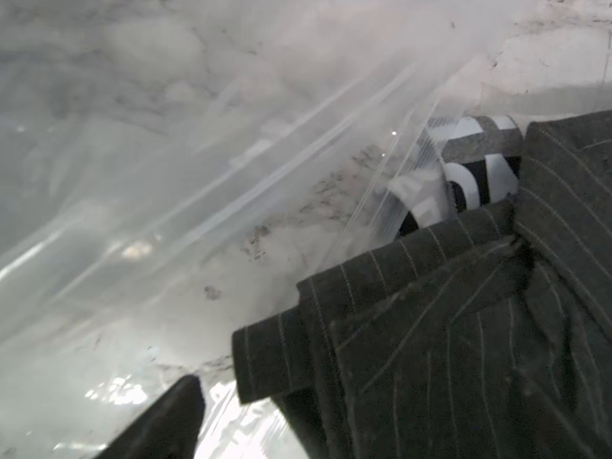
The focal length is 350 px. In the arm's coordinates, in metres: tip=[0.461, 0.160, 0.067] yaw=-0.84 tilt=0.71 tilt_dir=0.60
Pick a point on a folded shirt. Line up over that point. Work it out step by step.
Folded shirt: at (575, 330)
Where the gripper would land: (353, 385)
Offset right in the picture ≈ 0.078 m
Offset up in the picture ≈ 0.015 m
Picture right, in the arm's axes = (cos(yaw), sin(yaw)) = (cos(-0.84), sin(-0.84)) = (0.667, -0.745)
Picture up, in the arm's axes = (-sin(yaw), cos(yaw)) = (0.745, 0.667)
Move = offset right · picture right + offset up · picture up = 0.078 · (0.667, -0.745) + 0.015 · (0.745, 0.667) = (0.063, -0.048) m
Goal = tip + move = (0.461, 0.160) + (0.063, -0.048) = (0.524, 0.112) m
Length of the move = √(0.063² + (-0.048)²) = 0.079 m
Lined up before moving (within 0.02 m)? 0.079 ≥ 0.02, so no
